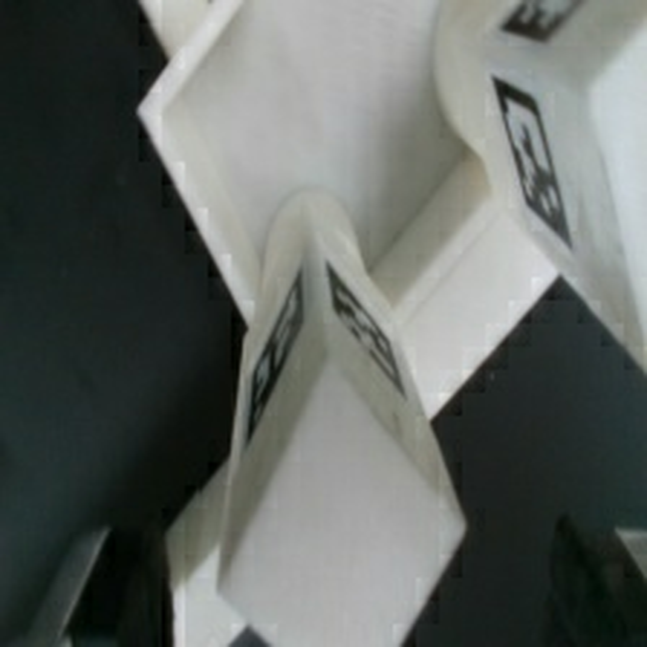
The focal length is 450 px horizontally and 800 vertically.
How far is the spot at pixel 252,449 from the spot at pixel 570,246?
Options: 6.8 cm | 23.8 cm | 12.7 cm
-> 6.8 cm
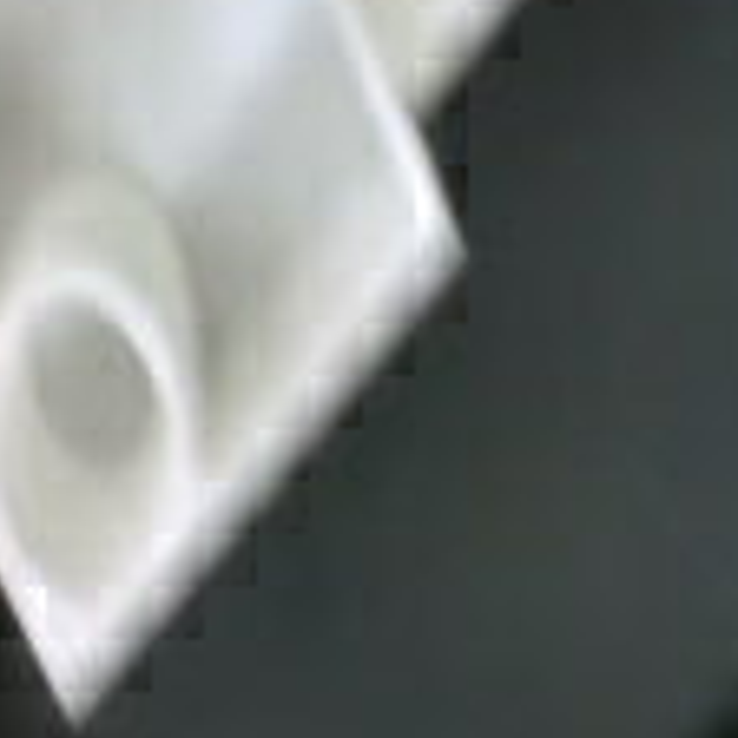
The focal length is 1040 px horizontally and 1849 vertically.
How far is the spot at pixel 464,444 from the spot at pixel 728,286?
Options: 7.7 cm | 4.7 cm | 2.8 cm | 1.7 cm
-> 4.7 cm
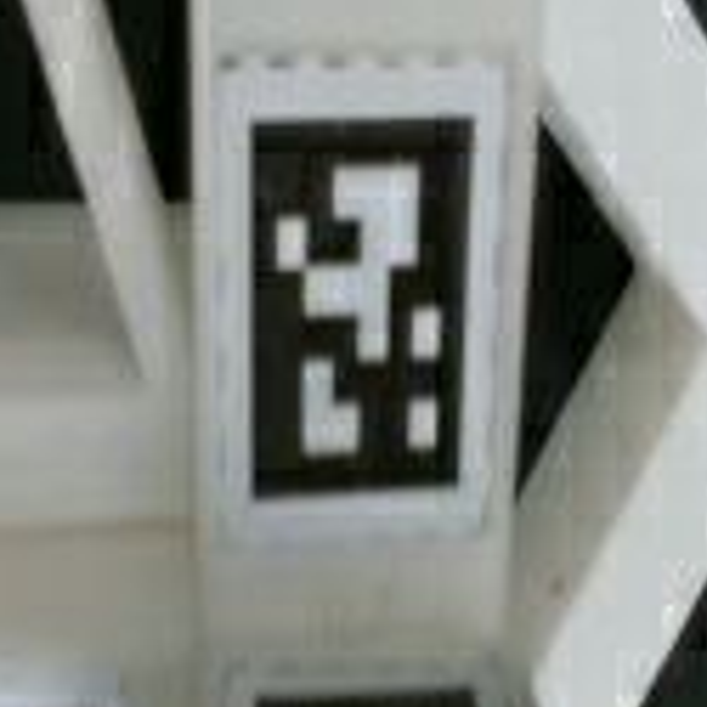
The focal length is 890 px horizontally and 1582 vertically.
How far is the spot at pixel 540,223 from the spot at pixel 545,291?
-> 0.8 cm
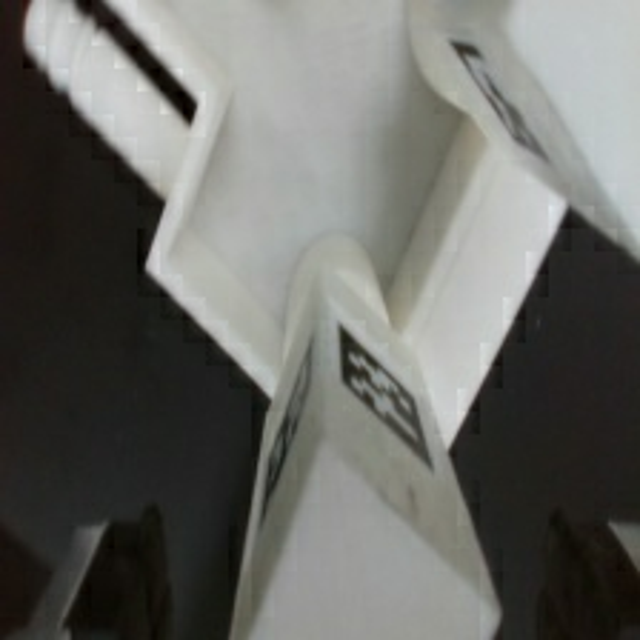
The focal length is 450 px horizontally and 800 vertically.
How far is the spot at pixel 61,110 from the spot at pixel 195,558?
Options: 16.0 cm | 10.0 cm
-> 10.0 cm
